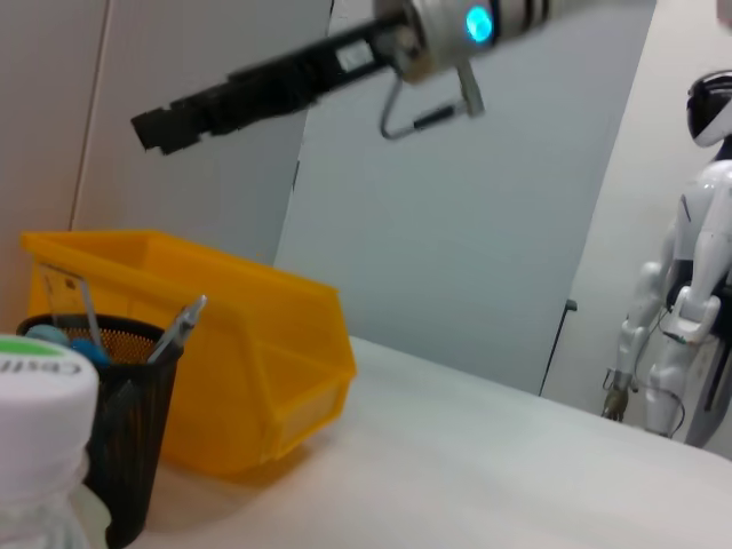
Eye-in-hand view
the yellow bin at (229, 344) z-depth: 17 in
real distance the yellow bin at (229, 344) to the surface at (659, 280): 83 in
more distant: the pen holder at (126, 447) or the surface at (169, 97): The surface at (169, 97)
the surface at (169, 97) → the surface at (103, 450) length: 15 in
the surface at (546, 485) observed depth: 23 in
